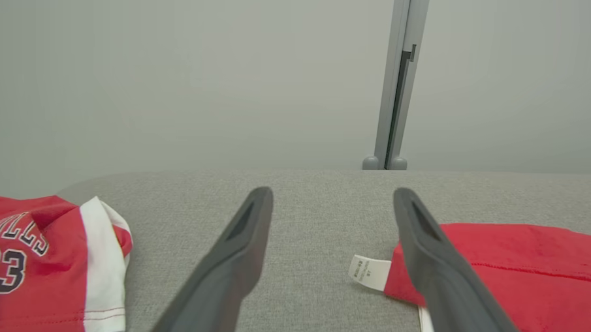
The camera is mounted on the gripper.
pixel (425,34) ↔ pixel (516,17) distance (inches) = 7.4
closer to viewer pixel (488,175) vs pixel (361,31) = pixel (488,175)
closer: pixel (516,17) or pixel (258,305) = pixel (258,305)
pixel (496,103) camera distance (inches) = 26.6
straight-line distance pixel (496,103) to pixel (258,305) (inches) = 27.4
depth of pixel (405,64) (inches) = 26.3
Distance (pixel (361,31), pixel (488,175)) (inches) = 14.8
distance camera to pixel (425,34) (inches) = 24.7
